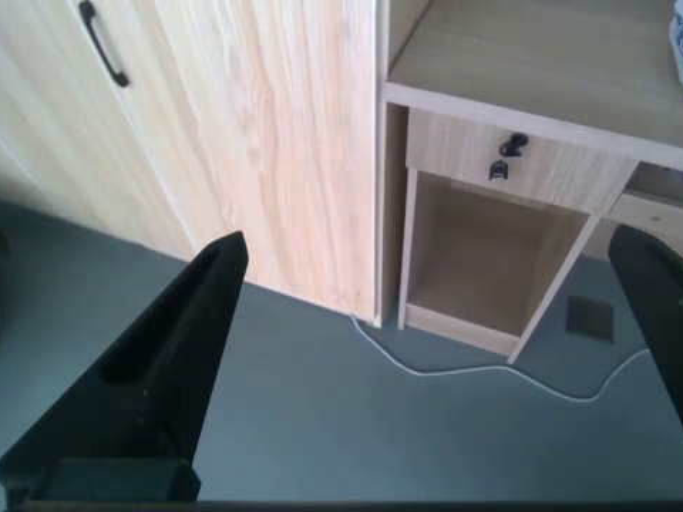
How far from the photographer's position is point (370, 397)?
1.043m

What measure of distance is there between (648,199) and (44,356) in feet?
4.212

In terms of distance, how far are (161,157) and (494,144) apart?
59.3 cm

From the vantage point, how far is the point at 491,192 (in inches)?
46.33

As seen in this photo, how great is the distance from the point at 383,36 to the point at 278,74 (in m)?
0.160

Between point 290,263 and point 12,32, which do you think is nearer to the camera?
point 12,32

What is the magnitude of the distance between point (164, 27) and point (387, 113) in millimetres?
318

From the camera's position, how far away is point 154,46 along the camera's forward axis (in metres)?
0.671

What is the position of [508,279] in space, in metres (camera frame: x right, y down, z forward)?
(0.390, 0.057, 1.053)

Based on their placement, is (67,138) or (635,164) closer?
(635,164)

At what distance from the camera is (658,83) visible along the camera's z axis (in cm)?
55.6

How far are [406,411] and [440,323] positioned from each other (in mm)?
212

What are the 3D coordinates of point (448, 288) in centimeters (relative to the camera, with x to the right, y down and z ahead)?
(24.6, 7.7, 104.7)

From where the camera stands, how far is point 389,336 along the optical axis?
3.713 ft

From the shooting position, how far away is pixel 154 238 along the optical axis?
1.136 meters

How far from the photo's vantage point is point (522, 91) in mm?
551

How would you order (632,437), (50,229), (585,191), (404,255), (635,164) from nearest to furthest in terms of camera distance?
1. (635,164)
2. (585,191)
3. (404,255)
4. (632,437)
5. (50,229)

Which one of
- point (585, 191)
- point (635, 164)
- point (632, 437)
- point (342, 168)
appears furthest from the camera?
point (632, 437)

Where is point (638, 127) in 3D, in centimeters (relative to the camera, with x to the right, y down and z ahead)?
(34.4, -15.0, 51.0)

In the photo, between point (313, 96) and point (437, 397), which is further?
point (437, 397)

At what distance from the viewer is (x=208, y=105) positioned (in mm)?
722

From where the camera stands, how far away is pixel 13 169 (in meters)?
1.137

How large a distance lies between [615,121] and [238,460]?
3.007 ft
